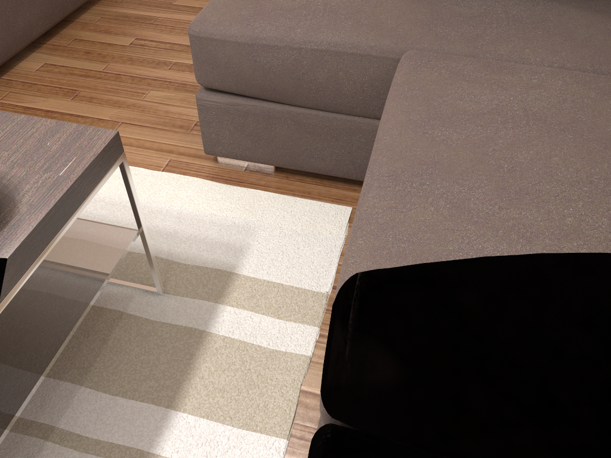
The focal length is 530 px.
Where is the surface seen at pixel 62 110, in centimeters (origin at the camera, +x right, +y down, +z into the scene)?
(-100, -49, 217)

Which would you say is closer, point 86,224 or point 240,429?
point 240,429

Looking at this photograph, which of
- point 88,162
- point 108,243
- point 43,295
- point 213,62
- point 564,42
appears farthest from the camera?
point 213,62

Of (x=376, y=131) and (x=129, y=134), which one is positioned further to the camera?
(x=129, y=134)

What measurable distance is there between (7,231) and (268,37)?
3.01 feet

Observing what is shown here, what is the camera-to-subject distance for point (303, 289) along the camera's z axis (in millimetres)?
1530

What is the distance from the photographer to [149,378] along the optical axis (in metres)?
1.32

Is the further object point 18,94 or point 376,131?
point 18,94

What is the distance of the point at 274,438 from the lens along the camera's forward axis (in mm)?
1222

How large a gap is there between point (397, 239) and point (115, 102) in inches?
67.6

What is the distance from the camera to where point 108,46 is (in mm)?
2574

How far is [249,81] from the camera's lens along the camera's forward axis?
1.62m

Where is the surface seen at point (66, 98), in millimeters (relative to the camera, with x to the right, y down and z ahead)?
(-1012, -555, 2241)

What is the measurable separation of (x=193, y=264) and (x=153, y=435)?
0.52m

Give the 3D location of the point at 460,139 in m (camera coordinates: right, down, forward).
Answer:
(0.32, -0.19, 1.09)

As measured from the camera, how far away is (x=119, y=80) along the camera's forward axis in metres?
2.35

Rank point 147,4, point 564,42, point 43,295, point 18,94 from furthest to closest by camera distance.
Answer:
1. point 147,4
2. point 18,94
3. point 564,42
4. point 43,295

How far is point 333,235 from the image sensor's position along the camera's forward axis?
1.69 metres

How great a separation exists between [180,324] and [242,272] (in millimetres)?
239

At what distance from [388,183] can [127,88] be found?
167 cm

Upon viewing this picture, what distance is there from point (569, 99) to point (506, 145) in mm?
281

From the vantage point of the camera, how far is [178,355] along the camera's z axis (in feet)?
4.49

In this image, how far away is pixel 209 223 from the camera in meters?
1.71
